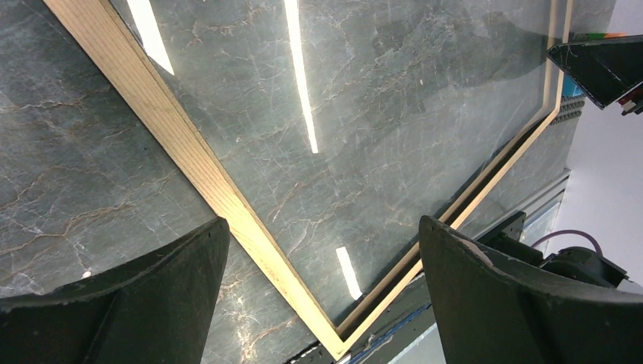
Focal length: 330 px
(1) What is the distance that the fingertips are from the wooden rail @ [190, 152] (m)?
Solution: 0.085 m
